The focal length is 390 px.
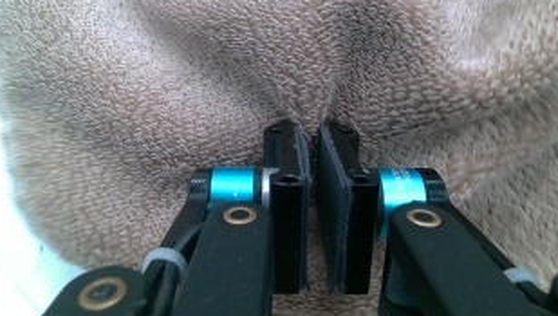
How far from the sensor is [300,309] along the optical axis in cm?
10.8

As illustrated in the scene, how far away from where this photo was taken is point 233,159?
0.11 meters

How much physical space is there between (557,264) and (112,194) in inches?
4.88

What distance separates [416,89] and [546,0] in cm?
3.7

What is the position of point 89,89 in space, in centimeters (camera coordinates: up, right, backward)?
(1.9, -5.3, -10.7)

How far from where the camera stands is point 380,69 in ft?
0.33

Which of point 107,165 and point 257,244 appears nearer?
point 257,244

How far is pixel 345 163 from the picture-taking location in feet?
0.28

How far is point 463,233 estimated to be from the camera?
0.07 metres

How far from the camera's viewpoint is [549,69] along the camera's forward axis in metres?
0.09

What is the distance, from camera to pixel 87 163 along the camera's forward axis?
11.0 cm

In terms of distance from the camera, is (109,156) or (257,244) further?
(109,156)

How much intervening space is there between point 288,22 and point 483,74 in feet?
0.16

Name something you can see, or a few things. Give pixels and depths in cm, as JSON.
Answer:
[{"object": "towel", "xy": [203, 55], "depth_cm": 11.3}]

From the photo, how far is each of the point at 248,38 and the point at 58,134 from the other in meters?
0.06

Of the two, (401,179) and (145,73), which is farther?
(145,73)

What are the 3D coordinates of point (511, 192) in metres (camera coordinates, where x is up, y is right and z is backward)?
(-0.010, 0.067, -0.115)

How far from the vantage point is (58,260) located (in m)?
0.14
